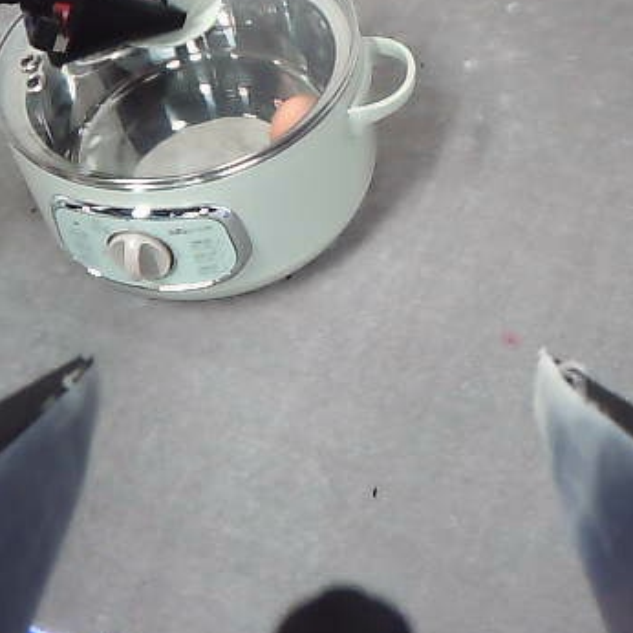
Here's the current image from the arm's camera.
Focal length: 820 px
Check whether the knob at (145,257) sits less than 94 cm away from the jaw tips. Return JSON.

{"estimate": true}

